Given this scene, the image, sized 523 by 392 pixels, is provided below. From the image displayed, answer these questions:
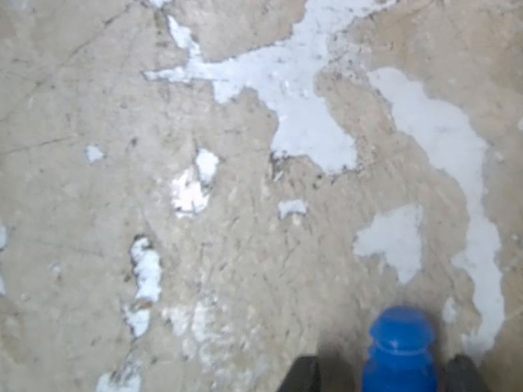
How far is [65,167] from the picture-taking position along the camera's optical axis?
0.376 ft

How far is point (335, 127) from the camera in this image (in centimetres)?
9.8

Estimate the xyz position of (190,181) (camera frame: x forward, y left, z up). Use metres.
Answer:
(0.108, 0.014, 0.004)

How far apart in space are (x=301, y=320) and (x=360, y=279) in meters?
0.02

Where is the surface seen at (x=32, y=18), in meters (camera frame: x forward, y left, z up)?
(0.112, 0.049, 0.038)

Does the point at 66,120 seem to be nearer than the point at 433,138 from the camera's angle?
No

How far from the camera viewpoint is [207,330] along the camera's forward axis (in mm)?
111

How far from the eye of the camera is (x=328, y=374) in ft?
0.35

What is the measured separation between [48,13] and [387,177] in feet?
0.27

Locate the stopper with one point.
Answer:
(399, 388)

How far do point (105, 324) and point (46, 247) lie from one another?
0.068 feet

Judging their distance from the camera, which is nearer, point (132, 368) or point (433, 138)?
point (433, 138)

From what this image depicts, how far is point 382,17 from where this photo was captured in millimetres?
92

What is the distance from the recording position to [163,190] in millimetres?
110

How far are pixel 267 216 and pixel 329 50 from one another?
37 millimetres

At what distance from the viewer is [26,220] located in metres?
0.12

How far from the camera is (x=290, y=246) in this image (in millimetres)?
104
